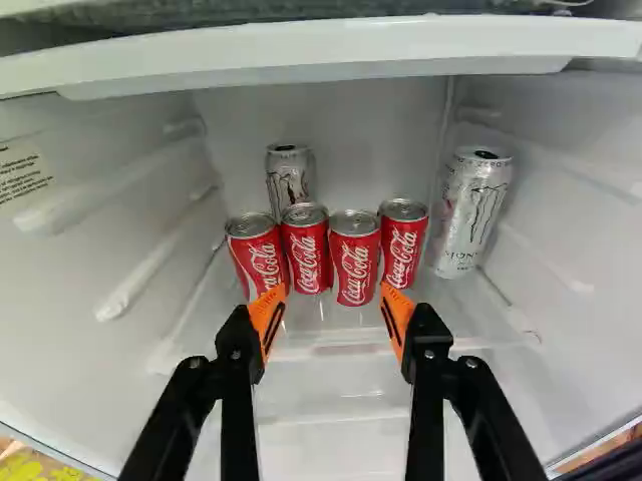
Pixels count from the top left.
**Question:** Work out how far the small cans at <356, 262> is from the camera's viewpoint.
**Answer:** 24.2 centimetres

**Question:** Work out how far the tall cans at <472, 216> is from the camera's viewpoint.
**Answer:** 25.4 centimetres

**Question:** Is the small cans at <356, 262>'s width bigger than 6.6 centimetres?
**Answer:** No

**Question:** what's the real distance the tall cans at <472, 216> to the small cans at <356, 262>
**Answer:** 13.5 centimetres

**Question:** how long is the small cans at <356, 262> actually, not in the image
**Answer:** 10.9 centimetres

